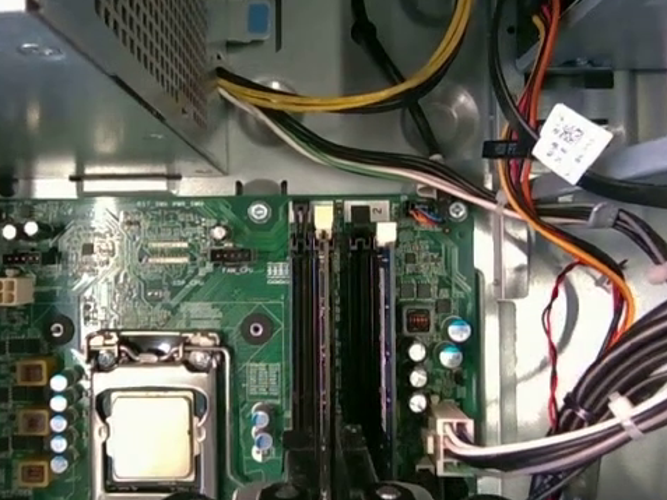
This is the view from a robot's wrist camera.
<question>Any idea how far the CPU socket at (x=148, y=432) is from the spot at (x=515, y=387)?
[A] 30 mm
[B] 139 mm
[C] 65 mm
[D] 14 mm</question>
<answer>[B] 139 mm</answer>
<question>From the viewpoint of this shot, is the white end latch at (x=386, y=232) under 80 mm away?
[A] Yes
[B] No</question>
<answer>[B] No</answer>
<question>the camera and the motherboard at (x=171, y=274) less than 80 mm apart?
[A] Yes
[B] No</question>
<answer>[B] No</answer>
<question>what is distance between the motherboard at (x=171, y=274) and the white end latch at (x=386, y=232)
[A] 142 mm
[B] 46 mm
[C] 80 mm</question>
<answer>[C] 80 mm</answer>
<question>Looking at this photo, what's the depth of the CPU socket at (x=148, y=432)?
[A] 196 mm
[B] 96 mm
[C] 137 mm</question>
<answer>[A] 196 mm</answer>
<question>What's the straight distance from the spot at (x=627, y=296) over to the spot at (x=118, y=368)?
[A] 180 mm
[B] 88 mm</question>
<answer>[A] 180 mm</answer>
